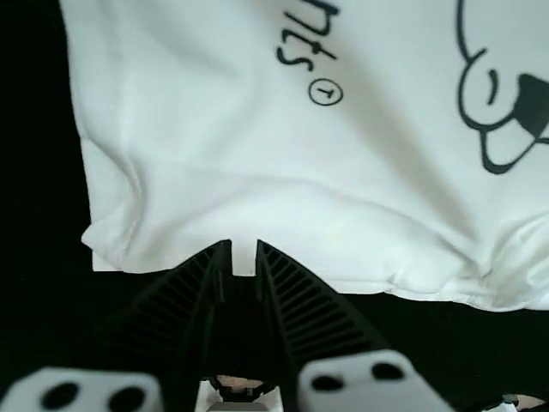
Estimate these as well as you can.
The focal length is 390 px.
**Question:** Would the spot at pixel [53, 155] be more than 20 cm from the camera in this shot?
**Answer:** Nope.

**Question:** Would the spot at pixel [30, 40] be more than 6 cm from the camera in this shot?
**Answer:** Yep.

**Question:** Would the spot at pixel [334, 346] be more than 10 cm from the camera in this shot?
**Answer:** Nope.

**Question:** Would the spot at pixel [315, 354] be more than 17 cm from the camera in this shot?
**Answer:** Nope.

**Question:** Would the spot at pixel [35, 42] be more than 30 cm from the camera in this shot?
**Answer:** Nope.

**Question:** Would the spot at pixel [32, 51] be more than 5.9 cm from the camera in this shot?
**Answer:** Yep.

